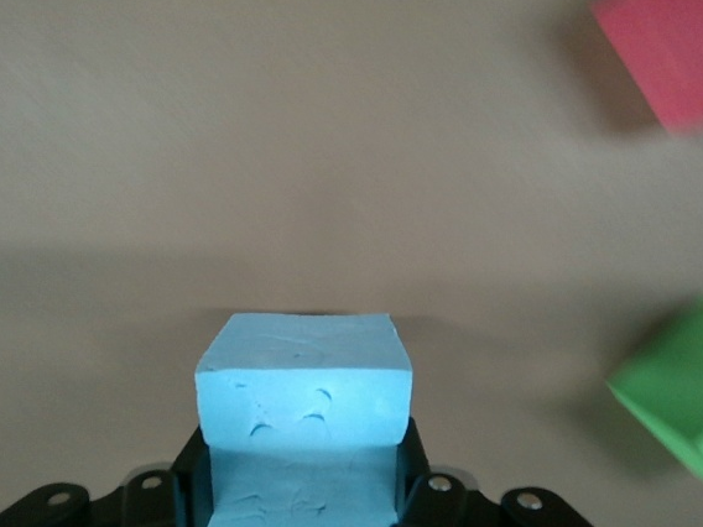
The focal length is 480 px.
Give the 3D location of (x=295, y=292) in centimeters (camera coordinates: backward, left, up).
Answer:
(-21.6, 2.5, -1.3)

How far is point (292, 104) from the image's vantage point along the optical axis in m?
0.207

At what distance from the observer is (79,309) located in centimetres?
21.5

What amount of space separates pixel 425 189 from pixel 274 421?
0.124 meters

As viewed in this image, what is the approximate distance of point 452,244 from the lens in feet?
0.706

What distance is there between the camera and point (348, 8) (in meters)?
0.203

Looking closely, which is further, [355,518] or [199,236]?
[199,236]

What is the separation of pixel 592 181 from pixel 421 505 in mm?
167

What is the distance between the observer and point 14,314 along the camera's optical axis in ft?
0.706

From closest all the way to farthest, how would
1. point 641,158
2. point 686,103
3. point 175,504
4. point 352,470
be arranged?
point 175,504 < point 352,470 < point 686,103 < point 641,158

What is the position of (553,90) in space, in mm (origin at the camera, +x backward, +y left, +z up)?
(-209, -87, 74)

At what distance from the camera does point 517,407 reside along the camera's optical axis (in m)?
0.225

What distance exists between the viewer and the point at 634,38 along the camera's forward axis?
0.195 meters

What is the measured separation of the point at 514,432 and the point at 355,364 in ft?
0.431

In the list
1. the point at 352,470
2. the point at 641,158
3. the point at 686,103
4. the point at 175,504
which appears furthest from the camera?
the point at 641,158

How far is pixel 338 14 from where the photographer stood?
7.99 inches

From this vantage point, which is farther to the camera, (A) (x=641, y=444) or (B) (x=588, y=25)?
(A) (x=641, y=444)

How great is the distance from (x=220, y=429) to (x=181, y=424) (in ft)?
0.353

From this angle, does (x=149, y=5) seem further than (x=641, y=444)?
No

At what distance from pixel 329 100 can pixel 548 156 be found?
98 mm

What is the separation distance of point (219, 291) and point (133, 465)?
0.097 meters

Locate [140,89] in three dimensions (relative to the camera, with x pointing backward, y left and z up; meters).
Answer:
(-0.205, 0.091, 0.075)

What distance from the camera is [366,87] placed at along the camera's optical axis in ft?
0.678
